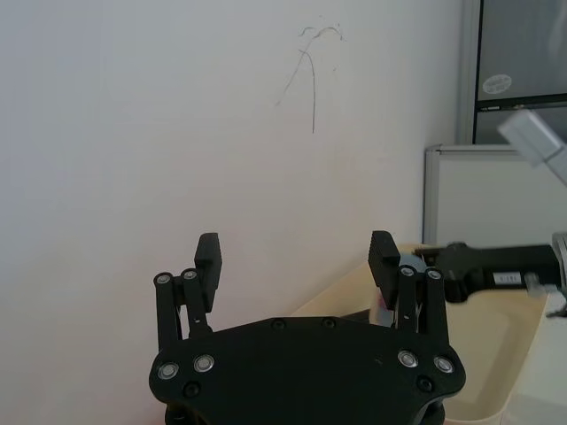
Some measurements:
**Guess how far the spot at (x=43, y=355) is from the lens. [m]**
0.271m or so.

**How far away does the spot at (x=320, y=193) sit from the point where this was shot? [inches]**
Approximately 22.0in.

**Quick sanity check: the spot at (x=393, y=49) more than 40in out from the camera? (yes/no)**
no

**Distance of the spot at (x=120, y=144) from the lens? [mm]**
Looks like 301mm.

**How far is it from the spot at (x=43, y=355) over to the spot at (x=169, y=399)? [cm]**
That's roughly 23.5cm.

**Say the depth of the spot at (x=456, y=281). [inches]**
Somewhere near 12.7in.

